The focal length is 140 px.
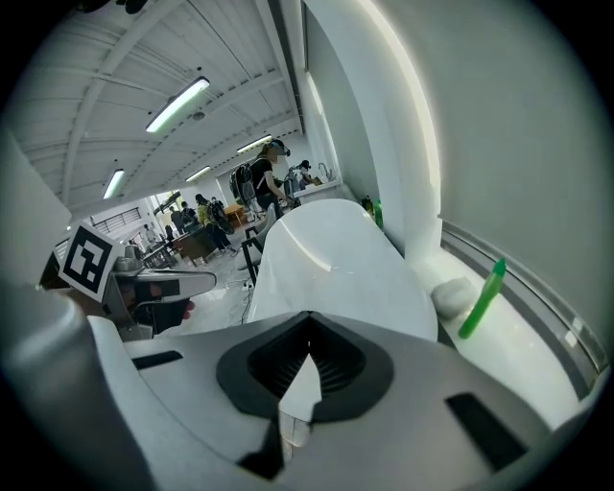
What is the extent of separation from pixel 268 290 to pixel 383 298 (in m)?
0.530

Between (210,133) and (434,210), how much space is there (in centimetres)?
424.8

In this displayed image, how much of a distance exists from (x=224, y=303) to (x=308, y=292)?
1085 millimetres

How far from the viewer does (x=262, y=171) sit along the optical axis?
1.436m

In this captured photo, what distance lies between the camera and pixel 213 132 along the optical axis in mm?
2548

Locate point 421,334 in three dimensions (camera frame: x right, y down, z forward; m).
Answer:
(0.275, 0.221, 0.266)

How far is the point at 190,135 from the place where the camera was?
2145 mm

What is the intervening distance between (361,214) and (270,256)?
2.005 feet

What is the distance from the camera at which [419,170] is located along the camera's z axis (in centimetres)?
40.7

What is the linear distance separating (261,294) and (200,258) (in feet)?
10.222

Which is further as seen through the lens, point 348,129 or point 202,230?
point 202,230

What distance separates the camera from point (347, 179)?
65.30 inches

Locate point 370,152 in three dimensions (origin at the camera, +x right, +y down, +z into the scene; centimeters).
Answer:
(43.8, -64.1, 88.2)

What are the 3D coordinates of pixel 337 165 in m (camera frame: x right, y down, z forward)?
(0.396, -1.091, 1.858)

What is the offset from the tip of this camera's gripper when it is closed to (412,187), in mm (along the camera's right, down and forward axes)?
(376, -254, 329)

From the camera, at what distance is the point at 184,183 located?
3794mm

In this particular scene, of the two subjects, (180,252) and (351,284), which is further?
(180,252)

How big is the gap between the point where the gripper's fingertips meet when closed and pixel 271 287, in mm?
586

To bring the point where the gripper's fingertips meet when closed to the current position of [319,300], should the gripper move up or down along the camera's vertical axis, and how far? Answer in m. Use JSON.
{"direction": "down", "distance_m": 0.330}

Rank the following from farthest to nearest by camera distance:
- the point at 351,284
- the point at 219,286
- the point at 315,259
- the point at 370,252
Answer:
the point at 219,286
the point at 315,259
the point at 351,284
the point at 370,252

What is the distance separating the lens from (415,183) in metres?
0.429

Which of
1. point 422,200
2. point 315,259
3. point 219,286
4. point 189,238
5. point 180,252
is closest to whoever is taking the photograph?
point 422,200

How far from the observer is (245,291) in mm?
1496

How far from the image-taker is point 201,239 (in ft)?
9.176

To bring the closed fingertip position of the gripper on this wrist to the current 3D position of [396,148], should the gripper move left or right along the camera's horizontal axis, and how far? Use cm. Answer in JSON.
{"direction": "right", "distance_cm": 29.9}

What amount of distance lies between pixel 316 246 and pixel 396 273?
0.758m
